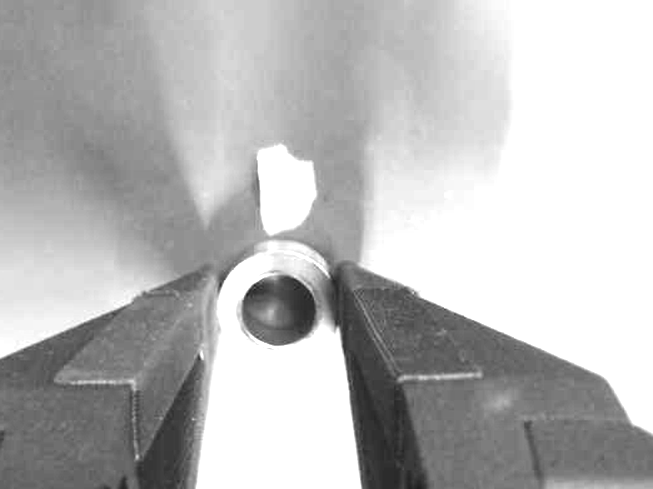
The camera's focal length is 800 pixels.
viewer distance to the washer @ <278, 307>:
6.8 inches
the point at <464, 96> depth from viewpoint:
5.9 inches
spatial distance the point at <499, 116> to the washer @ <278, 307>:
2.4 inches
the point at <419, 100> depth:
5.9 inches
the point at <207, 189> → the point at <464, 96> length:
2.1 inches
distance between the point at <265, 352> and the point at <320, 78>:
2.3 inches
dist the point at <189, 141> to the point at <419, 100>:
1.7 inches
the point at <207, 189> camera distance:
6.0 inches
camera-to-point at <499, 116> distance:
6.0 inches
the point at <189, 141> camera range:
5.9 inches
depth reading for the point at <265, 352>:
6.6 inches
